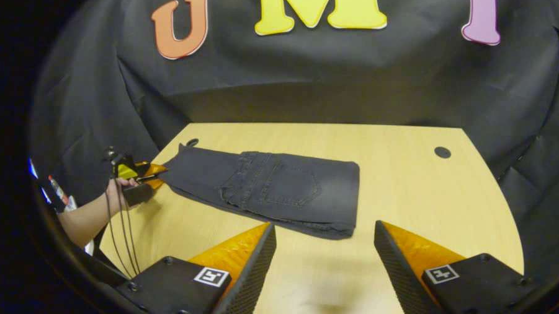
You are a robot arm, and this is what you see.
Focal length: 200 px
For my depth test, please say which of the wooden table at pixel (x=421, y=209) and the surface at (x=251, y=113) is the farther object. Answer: the surface at (x=251, y=113)
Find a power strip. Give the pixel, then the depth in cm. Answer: I can't spot any power strip.
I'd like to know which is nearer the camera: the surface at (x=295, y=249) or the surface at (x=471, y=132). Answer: the surface at (x=295, y=249)
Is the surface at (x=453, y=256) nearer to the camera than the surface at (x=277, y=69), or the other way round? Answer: the surface at (x=453, y=256)
